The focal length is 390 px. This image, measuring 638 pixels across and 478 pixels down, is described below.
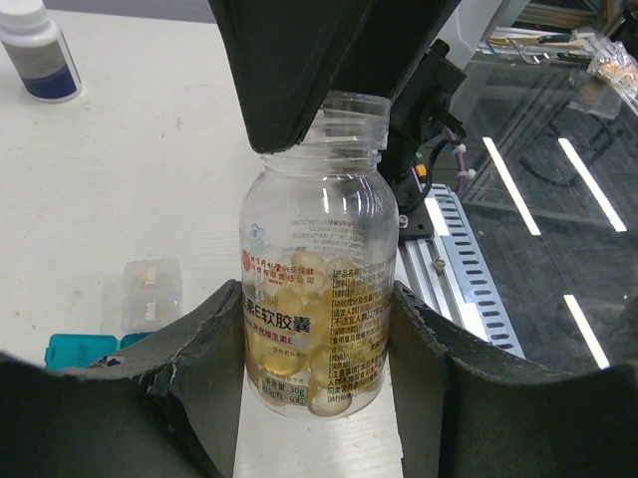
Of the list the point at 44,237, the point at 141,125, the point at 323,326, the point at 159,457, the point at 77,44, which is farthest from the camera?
the point at 77,44

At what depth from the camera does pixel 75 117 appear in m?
0.394

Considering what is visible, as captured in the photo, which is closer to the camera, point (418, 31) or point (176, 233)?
point (418, 31)

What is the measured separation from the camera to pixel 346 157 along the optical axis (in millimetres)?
102

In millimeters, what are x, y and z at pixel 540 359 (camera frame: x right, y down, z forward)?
(193, 102, 338)

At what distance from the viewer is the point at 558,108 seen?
1.861ft

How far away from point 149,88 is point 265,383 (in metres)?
0.420

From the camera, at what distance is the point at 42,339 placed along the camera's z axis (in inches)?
10.84

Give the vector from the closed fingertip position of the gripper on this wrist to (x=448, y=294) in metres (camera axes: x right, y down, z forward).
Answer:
(0.118, 0.029, 0.209)

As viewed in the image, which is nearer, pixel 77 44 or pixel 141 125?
pixel 141 125

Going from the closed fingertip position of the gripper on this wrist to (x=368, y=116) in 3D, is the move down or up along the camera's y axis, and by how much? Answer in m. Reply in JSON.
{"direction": "up", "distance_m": 0.050}

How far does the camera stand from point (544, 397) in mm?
45

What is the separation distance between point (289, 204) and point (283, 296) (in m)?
0.025

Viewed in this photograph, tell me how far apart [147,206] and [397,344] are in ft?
0.972

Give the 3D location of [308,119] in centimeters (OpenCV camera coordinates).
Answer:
(-0.3, -2.9, 9.2)

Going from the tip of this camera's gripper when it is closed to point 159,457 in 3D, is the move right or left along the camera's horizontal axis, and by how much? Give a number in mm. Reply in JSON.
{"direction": "left", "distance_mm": 29}

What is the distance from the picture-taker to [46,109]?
393 millimetres

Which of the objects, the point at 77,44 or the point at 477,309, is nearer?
the point at 477,309

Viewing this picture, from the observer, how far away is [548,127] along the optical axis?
1.751 ft

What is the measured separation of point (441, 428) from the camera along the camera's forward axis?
79mm

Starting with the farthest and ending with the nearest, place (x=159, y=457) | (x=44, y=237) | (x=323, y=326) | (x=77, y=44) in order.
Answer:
1. (x=77, y=44)
2. (x=44, y=237)
3. (x=323, y=326)
4. (x=159, y=457)

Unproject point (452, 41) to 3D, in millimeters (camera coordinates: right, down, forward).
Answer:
(97, -148, 283)

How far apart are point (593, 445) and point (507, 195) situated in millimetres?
453

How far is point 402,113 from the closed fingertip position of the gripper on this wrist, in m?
0.213

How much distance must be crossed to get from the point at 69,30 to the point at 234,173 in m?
0.298

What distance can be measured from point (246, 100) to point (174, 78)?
0.421 m

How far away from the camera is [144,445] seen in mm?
64
